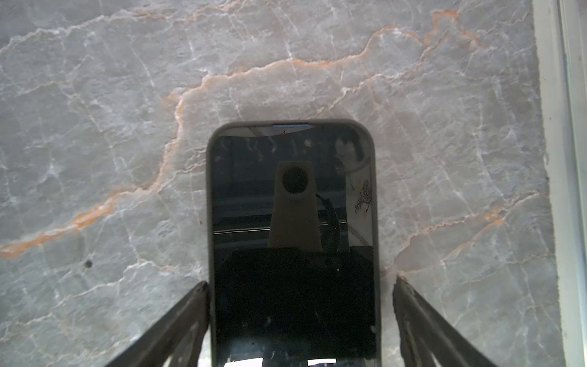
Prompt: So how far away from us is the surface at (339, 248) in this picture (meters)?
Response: I'd say 0.094 meters.

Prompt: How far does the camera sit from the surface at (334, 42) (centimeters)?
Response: Its depth is about 10.6 centimeters.

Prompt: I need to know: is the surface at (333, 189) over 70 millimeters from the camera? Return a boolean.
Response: True

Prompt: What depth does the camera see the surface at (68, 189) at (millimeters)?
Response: Roughly 96 millimeters.

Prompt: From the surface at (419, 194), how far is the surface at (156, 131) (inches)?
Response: It comes to 5.2 inches.

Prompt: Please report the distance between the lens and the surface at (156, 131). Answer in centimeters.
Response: I'd say 9.9 centimeters.

